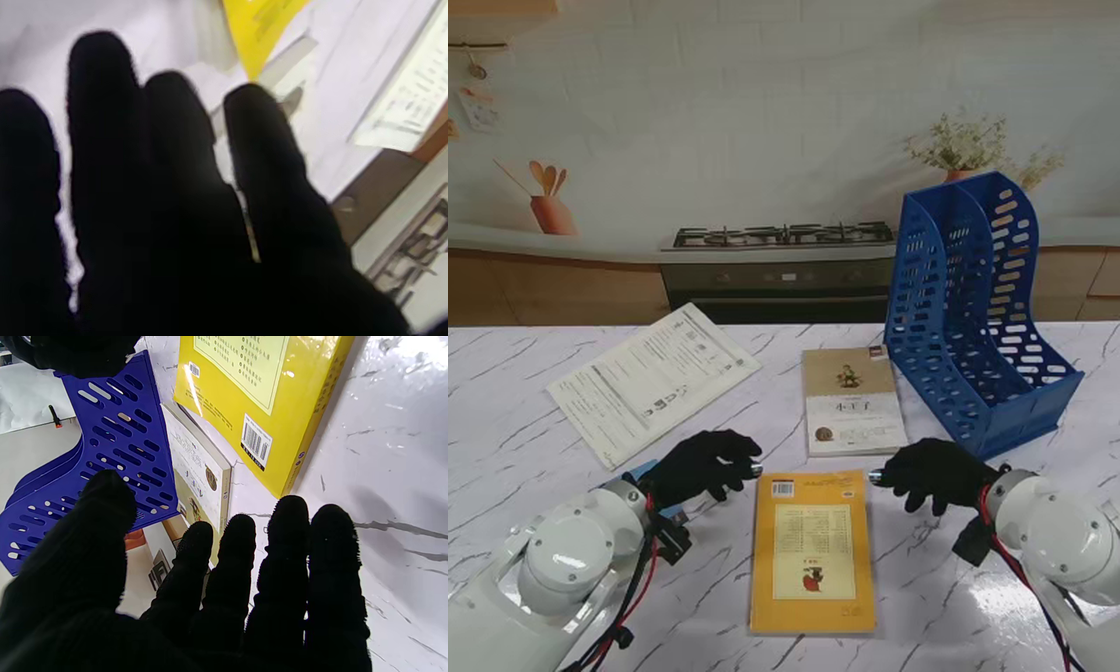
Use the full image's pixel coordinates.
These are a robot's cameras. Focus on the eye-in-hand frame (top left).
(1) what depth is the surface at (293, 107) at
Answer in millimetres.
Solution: Approximately 272 mm.
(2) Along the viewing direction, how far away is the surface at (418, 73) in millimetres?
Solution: Approximately 391 mm.
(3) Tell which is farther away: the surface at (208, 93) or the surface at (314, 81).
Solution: The surface at (314, 81).
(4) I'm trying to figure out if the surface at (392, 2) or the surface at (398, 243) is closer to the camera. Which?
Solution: The surface at (392, 2).
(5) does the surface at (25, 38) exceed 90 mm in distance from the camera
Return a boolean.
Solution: True
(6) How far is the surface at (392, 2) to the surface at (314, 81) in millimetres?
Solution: Approximately 71 mm.
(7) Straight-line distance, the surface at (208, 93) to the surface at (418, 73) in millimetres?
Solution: Approximately 251 mm.
